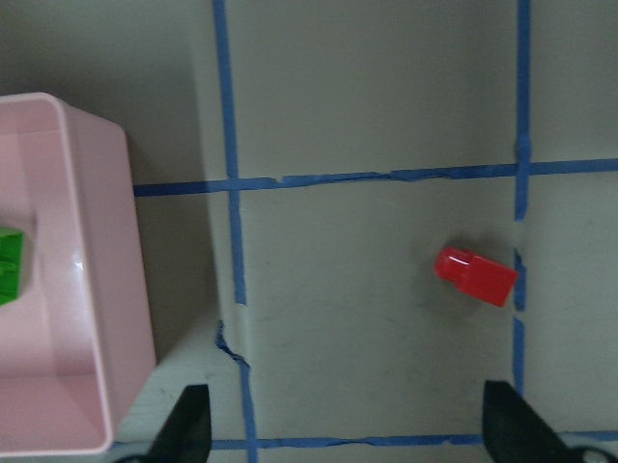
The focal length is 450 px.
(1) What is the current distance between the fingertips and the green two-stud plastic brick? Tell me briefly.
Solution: Roughly 34.2 centimeters.
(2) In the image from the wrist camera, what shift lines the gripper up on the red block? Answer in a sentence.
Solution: Slide 11.5 centimeters to the right and 0.5 centimeters up.
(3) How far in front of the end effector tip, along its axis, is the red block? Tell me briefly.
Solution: About 18.4 centimeters along the axis.
